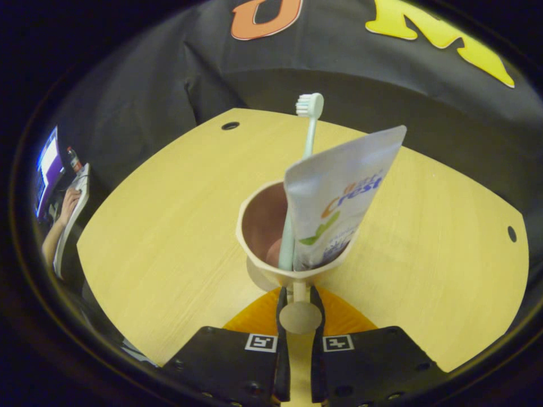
Estimate the camera's range to the wooden table near (x=166, y=226). Answer in cm. A rough figure will do.
Answer: about 28 cm
How far does the beige cup near (x=264, y=226) lie from the point of view of this shot in cm? A rough figure will do.
Answer: about 16 cm
Is the spot at (x=362, y=113) less than 19 cm out from the lens?
Answer: no
How far from the camera would you say the spot at (x=414, y=225) is in cm? A rough figure will do.
Answer: about 22 cm
distance from the spot at (x=431, y=303) to the wooden table near (x=166, y=226) in cm? A rough figure will do.
Answer: about 44 cm
